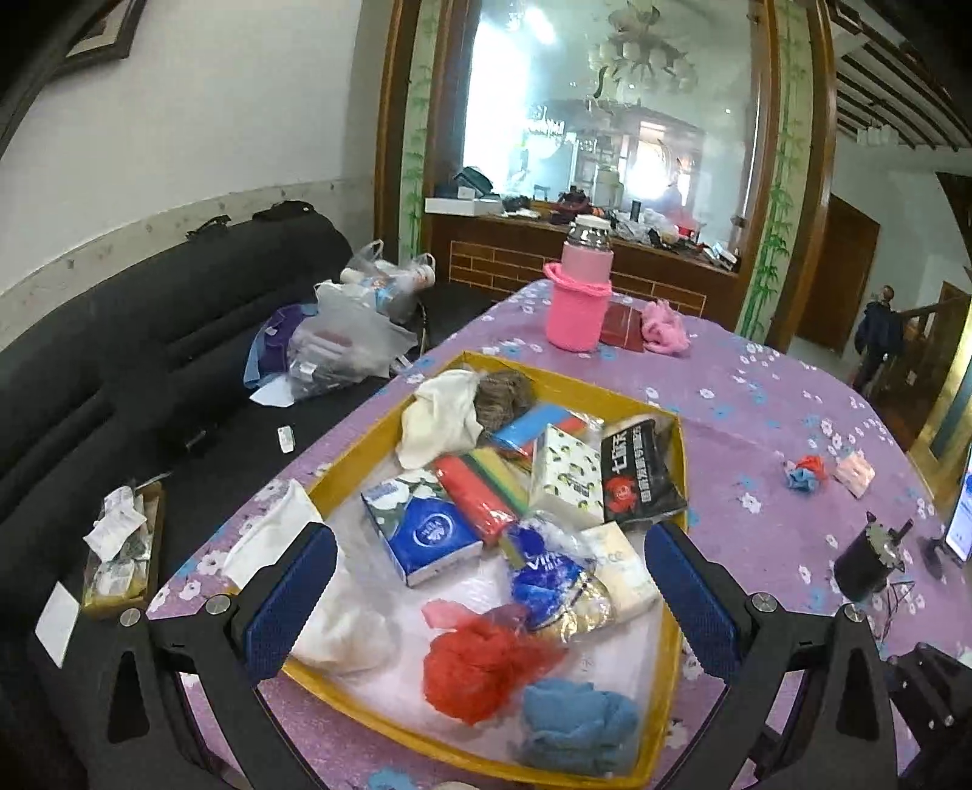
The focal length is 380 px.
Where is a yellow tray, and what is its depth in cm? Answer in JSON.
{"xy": [342, 481], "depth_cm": 26.9}
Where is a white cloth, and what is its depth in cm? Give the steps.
Pixel: (440, 423)
Endpoints: (402, 421), (475, 417)
Span in pixels = √((475 - 402)² + (421 - 417)²) = 73 px
Physical span ≈ 6.5 cm
Distance = focal length · physical span / span in pixels = 380 · 6.5 / 73 = 33.8 cm
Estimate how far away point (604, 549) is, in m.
0.236
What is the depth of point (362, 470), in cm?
28.9
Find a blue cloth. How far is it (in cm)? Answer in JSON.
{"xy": [571, 728], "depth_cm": 14.5}
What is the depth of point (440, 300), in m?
1.318
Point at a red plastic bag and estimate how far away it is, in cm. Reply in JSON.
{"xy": [474, 665], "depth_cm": 16.6}
